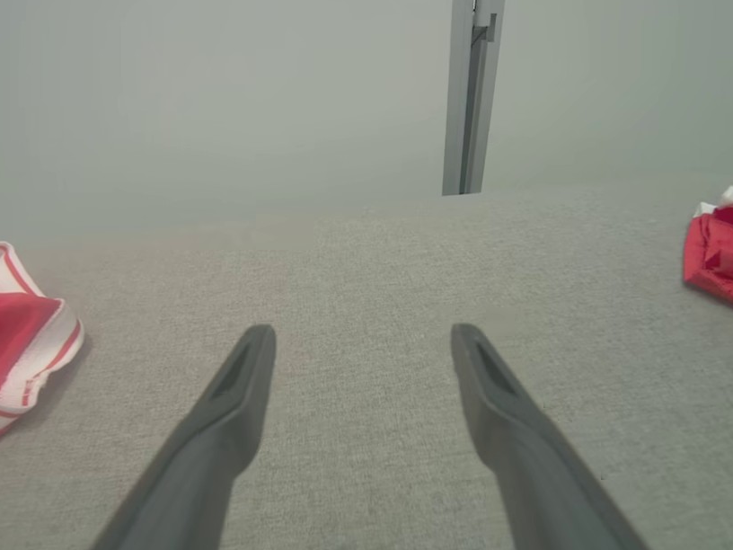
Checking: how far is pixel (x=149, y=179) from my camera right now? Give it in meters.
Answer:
0.677 meters
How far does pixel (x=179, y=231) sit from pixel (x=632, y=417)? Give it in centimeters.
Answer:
36.9 centimeters
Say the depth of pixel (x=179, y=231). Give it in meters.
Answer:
0.399 meters
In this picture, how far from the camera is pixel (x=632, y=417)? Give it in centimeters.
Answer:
18.6 centimeters
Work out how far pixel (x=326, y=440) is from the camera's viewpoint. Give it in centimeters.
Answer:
18.6 centimeters
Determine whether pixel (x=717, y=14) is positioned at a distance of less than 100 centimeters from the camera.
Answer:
yes
